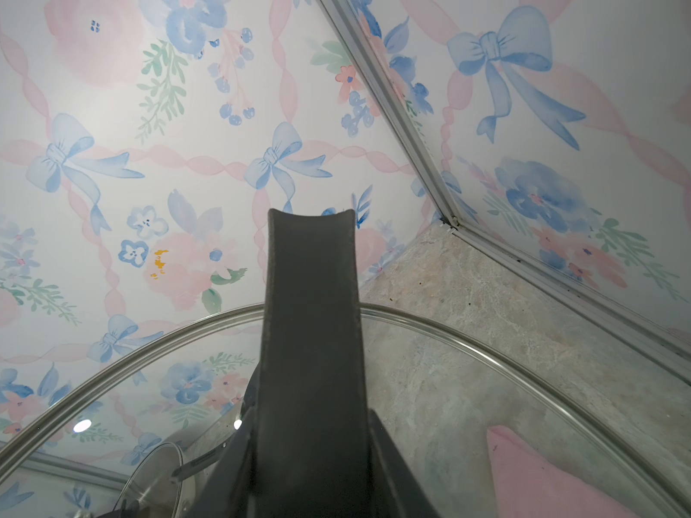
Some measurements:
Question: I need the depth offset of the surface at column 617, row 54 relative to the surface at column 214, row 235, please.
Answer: -36.8 centimeters

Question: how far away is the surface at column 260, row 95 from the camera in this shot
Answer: 54.8 centimeters

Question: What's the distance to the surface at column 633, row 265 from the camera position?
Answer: 41.1 centimeters

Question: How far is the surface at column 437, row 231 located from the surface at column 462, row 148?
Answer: 25.2 centimeters

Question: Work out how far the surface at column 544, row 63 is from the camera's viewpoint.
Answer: 31.1 centimeters

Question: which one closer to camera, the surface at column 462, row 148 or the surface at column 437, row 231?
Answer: the surface at column 462, row 148

